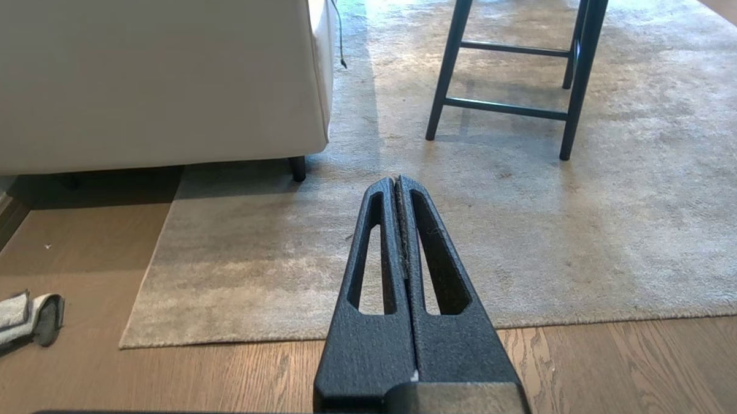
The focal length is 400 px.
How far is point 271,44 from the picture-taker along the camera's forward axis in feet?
2.345

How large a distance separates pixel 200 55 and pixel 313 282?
19.74 inches

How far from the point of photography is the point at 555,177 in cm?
103.3

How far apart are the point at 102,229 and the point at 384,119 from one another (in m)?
0.830

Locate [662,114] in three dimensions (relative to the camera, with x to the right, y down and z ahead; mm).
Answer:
(879, -276, 1188)

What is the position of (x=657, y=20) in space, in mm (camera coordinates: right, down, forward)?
(1141, -737, 1567)

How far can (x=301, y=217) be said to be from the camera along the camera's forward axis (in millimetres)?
978

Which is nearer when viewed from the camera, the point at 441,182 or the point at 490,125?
the point at 441,182

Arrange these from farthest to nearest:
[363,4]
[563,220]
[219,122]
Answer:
1. [363,4]
2. [563,220]
3. [219,122]

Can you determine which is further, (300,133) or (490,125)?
(490,125)

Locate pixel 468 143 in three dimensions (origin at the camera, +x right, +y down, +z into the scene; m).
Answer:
(0.284, -0.183, 1.137)

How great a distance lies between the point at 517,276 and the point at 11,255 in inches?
46.88

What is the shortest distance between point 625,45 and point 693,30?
29.8 cm

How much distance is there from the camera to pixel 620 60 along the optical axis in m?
1.390

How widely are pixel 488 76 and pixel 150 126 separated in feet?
3.465

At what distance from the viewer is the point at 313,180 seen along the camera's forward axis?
1.063m

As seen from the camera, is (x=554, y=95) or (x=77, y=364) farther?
(x=554, y=95)

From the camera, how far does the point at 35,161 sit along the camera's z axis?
894 millimetres

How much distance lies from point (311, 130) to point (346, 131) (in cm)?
33.7

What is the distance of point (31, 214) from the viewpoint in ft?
3.395

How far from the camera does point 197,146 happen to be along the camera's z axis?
2.907 feet

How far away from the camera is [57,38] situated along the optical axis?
68.6 centimetres

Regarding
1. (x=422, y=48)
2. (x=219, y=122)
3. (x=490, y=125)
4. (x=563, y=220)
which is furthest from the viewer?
(x=422, y=48)
